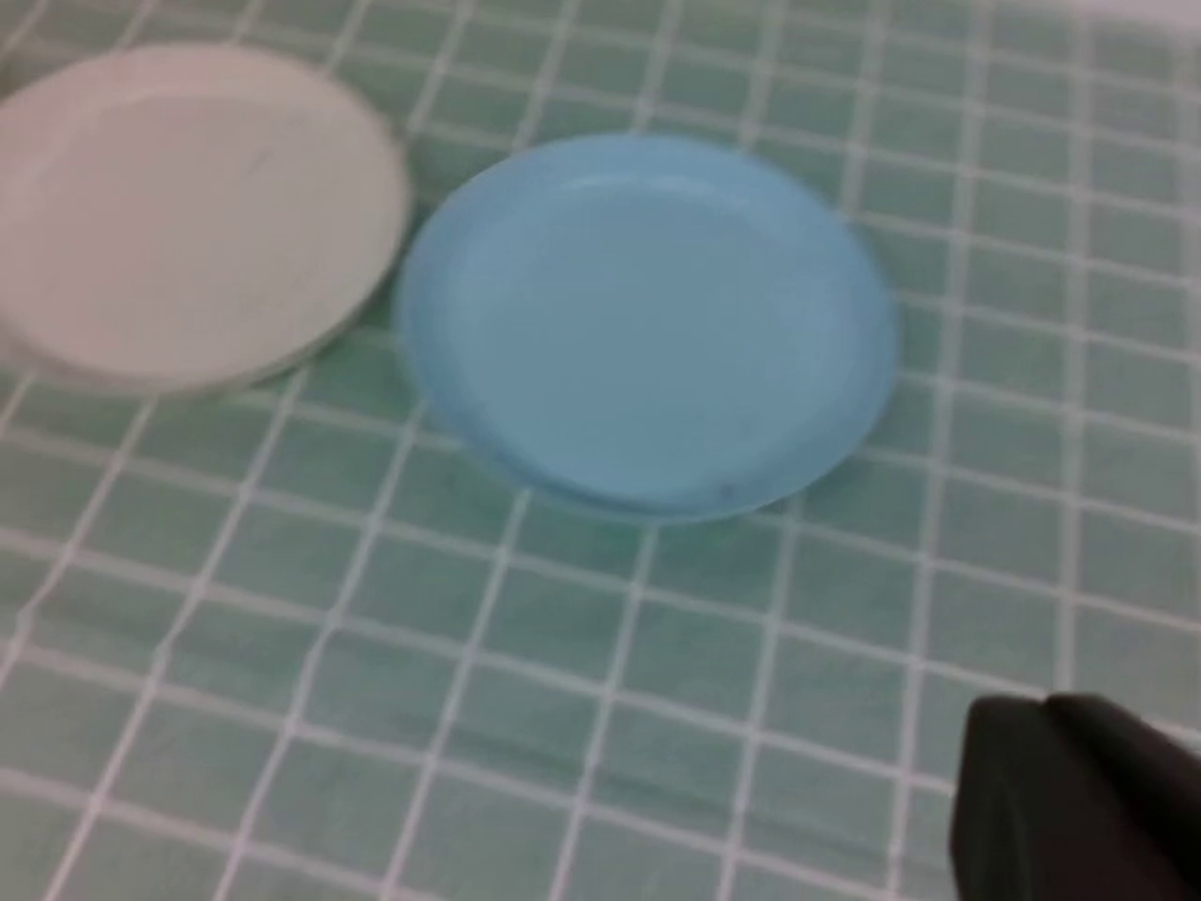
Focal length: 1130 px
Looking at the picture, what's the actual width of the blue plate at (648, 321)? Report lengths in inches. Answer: About 7.9 inches.
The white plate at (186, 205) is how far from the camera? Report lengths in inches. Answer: About 18.4 inches.
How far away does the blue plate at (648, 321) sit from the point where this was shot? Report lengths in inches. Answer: About 18.0 inches.
